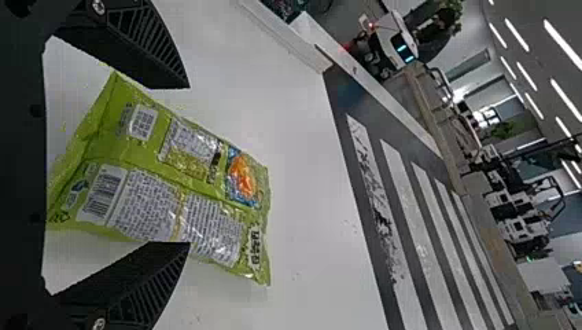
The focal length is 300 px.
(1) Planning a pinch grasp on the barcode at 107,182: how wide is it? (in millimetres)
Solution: 17 mm.
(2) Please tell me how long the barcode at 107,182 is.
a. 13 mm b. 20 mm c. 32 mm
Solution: c
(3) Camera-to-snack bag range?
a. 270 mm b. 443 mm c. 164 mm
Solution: a
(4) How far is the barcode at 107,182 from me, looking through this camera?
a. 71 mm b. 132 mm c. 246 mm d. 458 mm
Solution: c
